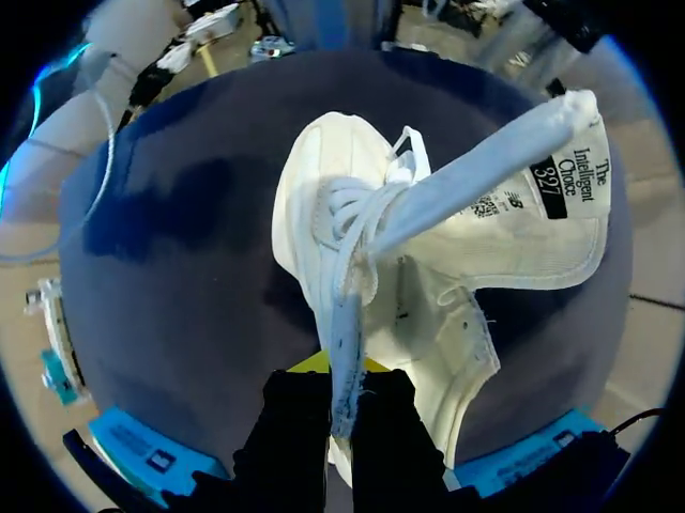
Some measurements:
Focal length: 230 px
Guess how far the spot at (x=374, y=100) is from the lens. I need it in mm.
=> 209
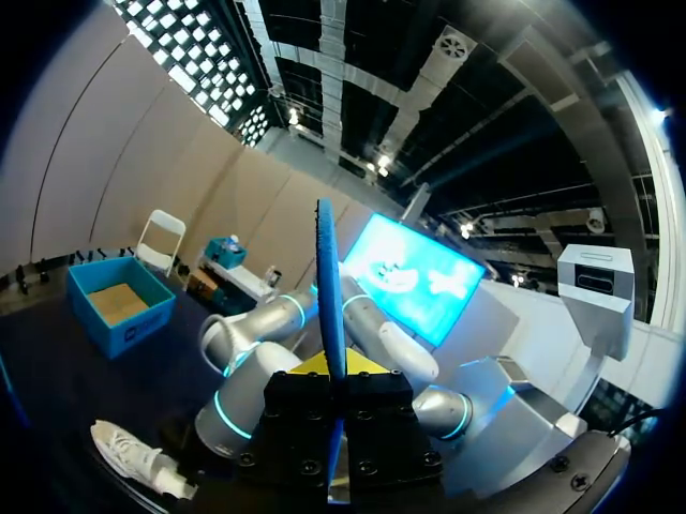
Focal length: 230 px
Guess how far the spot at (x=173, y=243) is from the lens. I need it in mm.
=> 2247
